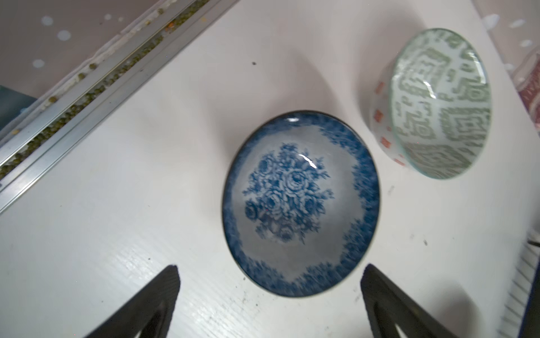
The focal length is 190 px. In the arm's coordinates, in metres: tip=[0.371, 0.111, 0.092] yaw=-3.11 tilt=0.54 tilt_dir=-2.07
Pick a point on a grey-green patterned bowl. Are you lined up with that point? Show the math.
Grey-green patterned bowl: pixel (439, 102)
Spot straight below the gripper: (250, 242)
Gap right in the picture ≈ 0.209 m
Gap up in the picture ≈ 0.112 m
Picture right, in the arm's axes = (cos(yaw), sin(yaw)) = (cos(-3.11), sin(-3.11)) = (-1.000, -0.032)
Picture up, in the arm's axes = (-sin(yaw), cos(yaw)) = (0.032, -1.000)
Move = gap right × picture right + gap up × picture up = 0.209 × (-1.000, -0.032) + 0.112 × (0.032, -1.000) = (-0.205, -0.119) m
Goal = tip + move = (0.371, 0.111) + (-0.205, -0.119) = (0.166, -0.008) m
Distance to move = √((-0.205)² + (-0.119)²) = 0.237 m
Lined up (within 0.02 m)? 0.237 ≥ 0.02, so no
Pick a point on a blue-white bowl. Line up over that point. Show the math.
Blue-white bowl: pixel (301, 194)
Spot straight below the gripper: (250, 242)
Gap right in the picture ≈ 0.055 m
Gap up in the picture ≈ 0.024 m
Picture right, in the arm's axes = (cos(yaw), sin(yaw)) = (cos(-3.11), sin(-3.11)) = (-1.000, -0.032)
Picture up, in the arm's axes = (-sin(yaw), cos(yaw)) = (0.032, -1.000)
Move = gap right × picture right + gap up × picture up = 0.055 × (-1.000, -0.032) + 0.024 × (0.032, -1.000) = (-0.054, -0.026) m
Goal = tip + move = (0.371, 0.111) + (-0.054, -0.026) = (0.317, 0.085) m
Distance to move = √((-0.054)² + (-0.026)²) = 0.060 m
Lined up before moving (within 0.02 m)? 0.060 ≥ 0.02, so no
